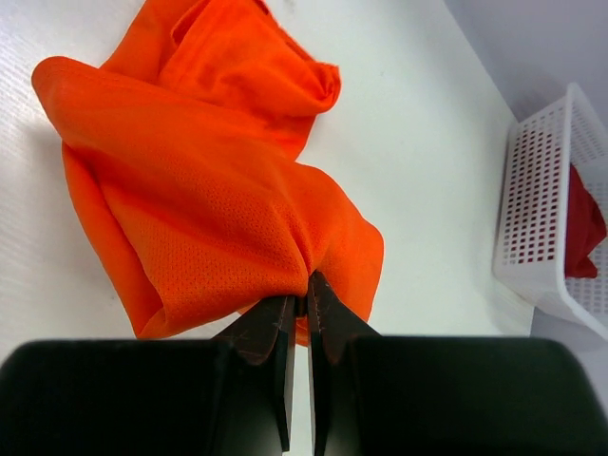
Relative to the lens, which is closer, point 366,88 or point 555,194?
point 366,88

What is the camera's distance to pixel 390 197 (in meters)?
0.43

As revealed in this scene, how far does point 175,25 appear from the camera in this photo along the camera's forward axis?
0.27 m

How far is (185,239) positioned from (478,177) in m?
0.53

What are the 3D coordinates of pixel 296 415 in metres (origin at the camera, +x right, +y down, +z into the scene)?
(-0.003, 0.164, 0.322)

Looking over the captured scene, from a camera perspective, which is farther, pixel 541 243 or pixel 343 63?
pixel 541 243

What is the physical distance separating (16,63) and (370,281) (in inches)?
9.70

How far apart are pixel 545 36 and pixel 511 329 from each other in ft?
1.49

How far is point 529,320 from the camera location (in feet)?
2.04

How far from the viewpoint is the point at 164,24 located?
267 mm

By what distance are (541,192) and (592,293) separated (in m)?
0.23

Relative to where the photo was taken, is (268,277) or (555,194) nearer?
(268,277)

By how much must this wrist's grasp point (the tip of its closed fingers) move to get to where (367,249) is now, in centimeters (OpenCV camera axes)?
(3.2, -1.0, 3.1)

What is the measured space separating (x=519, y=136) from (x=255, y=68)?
52.1cm

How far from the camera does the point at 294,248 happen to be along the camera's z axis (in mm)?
121

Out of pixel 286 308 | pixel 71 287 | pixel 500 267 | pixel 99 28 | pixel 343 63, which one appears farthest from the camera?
pixel 500 267

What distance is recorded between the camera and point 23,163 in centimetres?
22.2

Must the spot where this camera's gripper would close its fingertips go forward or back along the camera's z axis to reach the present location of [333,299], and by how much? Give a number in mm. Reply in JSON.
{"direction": "back", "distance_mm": 42}

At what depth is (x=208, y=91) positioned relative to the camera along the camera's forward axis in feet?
0.88

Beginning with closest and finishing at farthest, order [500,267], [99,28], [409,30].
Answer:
1. [99,28]
2. [409,30]
3. [500,267]

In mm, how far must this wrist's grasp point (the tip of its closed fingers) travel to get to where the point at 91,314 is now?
164

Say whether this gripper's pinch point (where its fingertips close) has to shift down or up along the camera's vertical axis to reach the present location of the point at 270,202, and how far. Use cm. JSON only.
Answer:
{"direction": "up", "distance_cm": 2.9}

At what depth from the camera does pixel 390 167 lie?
1.428ft

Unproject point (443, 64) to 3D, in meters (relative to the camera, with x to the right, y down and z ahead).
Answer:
(0.204, -0.232, 0.531)

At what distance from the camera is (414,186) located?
1.507 feet

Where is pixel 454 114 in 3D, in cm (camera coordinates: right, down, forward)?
(22.2, -16.1, 53.6)

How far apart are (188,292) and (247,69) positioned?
0.21 m
